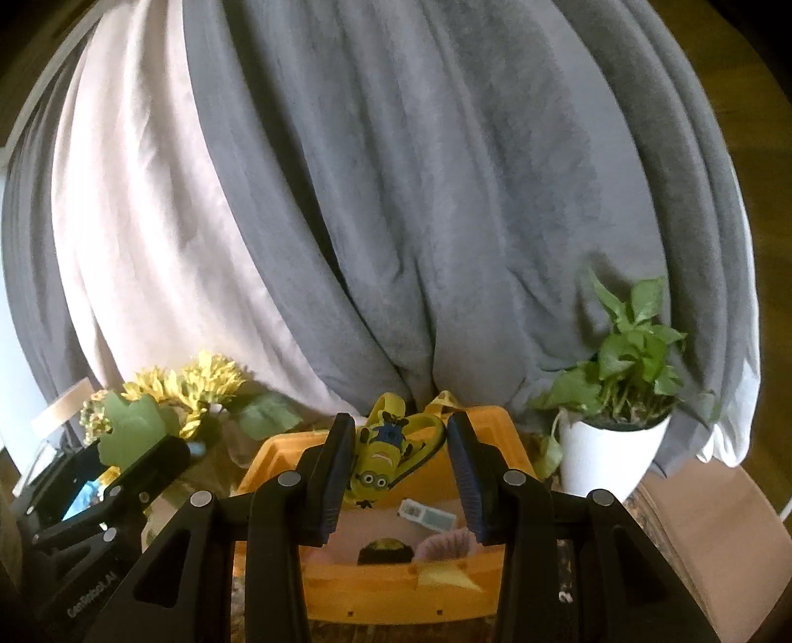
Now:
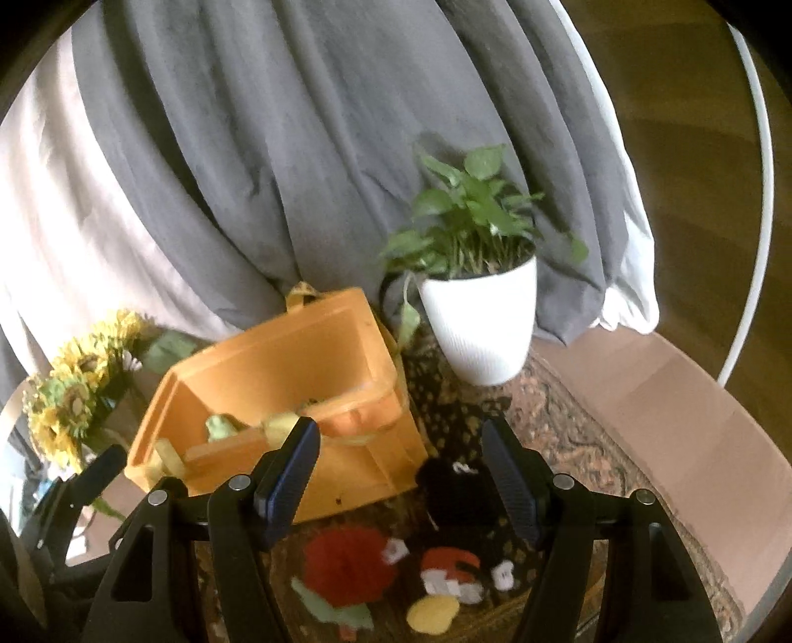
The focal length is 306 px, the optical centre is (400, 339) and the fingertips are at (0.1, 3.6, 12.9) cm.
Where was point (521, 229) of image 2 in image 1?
[676, 386]
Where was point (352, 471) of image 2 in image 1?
[458, 584]
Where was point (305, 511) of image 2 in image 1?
[401, 615]
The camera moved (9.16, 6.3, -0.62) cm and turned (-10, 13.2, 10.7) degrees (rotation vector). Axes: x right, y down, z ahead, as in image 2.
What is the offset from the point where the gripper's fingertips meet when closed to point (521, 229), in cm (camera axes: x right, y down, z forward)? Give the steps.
In image 1: (676, 386)
Lens distortion: too large to triangulate
Depth ≈ 26.6 cm
Right of the camera ≈ 11.7 cm
Down from the camera ≈ -10.7 cm
From the fingertips = (right, down, depth) - fingertips = (11.7, -10.7, 26.6) - (0.1, 3.6, 12.9) = (11.6, -14.3, 13.7) cm
If I closed now, would that point be between the fingertips? no
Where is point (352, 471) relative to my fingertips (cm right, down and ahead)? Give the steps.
In image 1: (458, 584)
Lens distortion: too large to triangulate
Depth ≈ 25.5 cm
Right of the camera ≈ -4.4 cm
Down from the camera ≈ 11.8 cm
From the fingertips = (right, down, depth) - fingertips = (-4.4, 11.8, 25.5) - (0.1, 3.6, 12.9) = (-4.5, 8.2, 12.6) cm
If I closed now, would that point be between the fingertips? no
